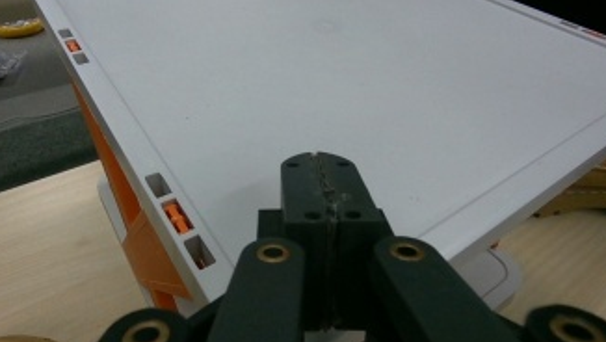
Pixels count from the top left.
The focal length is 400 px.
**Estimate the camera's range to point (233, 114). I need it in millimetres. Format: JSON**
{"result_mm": 145}

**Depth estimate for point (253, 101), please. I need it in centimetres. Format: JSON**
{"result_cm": 15.2}

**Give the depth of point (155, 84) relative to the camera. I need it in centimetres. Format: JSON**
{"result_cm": 15.3}

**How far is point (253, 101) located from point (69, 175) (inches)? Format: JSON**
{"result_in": 10.4}

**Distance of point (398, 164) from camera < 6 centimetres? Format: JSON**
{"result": false}

